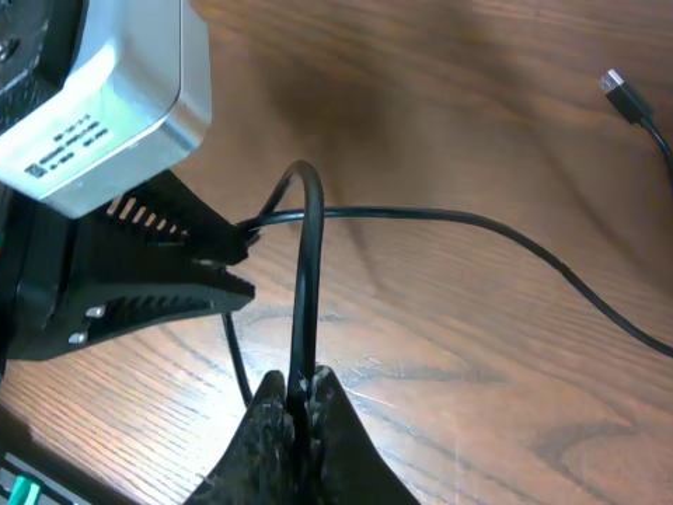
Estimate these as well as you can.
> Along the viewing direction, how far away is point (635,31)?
roughly 34 centimeters
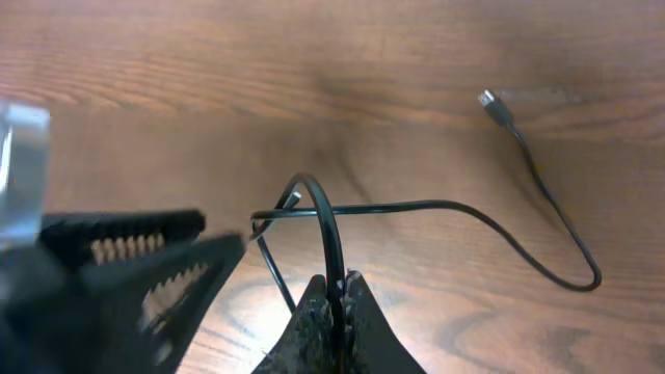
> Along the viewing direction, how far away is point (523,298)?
roughly 31 centimeters
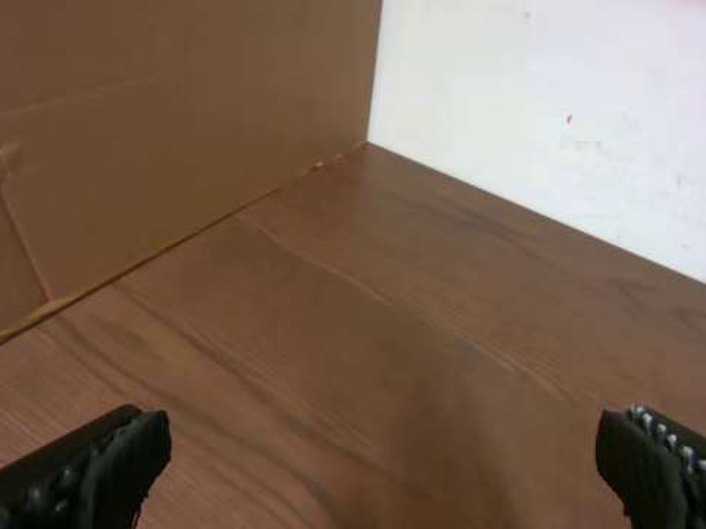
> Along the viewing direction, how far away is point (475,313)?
roughly 60 centimeters
